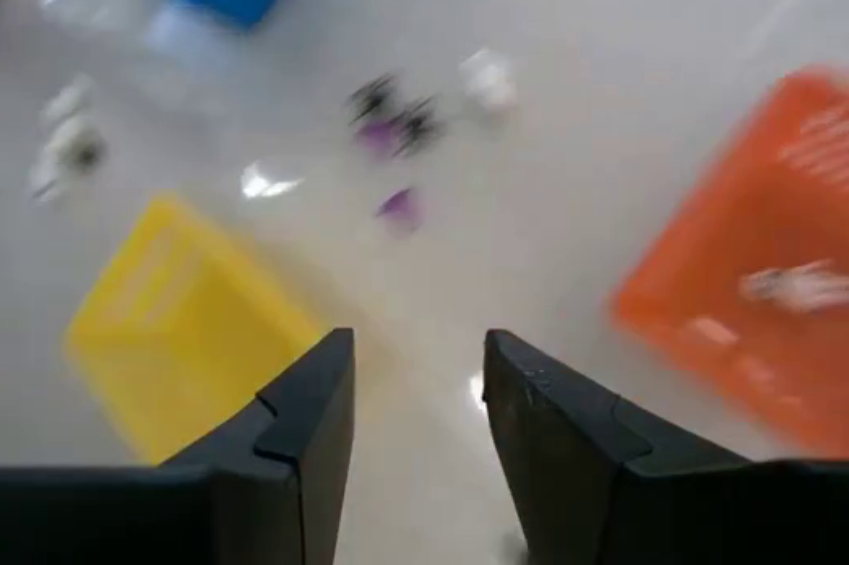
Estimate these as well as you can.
How far should you strafe to line up with the orange basket at [775, 306] in meters?
About 0.157 meters right.
Quick check: fingertips to the orange basket at [775, 306], along the approach axis, how far in meters?
Close to 0.108 meters.
